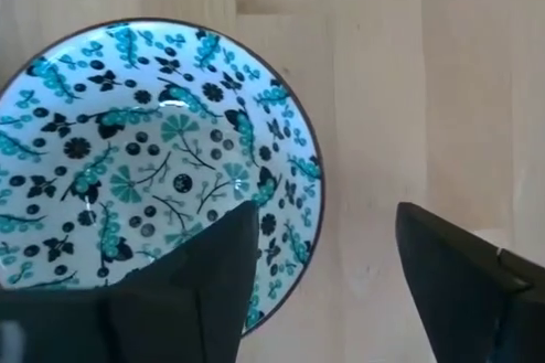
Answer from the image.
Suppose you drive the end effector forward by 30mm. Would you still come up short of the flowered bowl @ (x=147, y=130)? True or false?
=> true
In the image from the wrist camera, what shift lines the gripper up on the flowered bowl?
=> 79mm to the left, 12mm up
